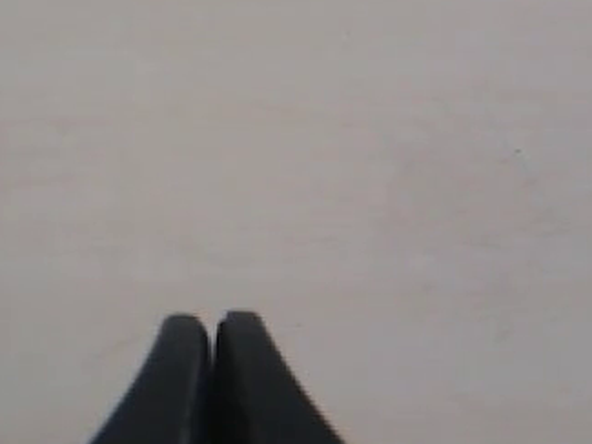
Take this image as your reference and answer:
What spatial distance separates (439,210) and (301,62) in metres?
0.135

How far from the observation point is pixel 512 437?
31.1 centimetres

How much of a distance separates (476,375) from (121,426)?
25.6cm

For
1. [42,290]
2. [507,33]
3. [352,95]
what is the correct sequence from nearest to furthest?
[42,290] < [352,95] < [507,33]

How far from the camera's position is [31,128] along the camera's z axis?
0.433 metres

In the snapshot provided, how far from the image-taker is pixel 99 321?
0.339m

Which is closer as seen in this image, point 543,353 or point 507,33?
point 543,353

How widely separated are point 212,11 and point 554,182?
0.229 m

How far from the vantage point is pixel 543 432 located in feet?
1.025

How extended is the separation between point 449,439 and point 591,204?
14.6 centimetres

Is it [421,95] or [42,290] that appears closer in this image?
[42,290]

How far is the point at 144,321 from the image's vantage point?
0.340 metres

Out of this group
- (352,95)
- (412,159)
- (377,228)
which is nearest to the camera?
(377,228)

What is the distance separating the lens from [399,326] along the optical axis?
0.345 m

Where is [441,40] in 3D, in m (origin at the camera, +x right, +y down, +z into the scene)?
(0.082, -0.103, 0.510)

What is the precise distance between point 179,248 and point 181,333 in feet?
0.862

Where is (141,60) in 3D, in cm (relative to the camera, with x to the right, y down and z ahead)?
(-8.5, -8.9, 48.4)

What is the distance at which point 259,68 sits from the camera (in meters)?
0.483

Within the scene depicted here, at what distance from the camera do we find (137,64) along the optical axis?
482 mm

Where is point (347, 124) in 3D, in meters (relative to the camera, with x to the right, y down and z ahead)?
(0.025, -0.048, 0.443)

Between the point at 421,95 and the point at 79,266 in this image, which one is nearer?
the point at 79,266

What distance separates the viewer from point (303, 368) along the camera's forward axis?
12.87 inches

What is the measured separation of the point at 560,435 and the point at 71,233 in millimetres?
201
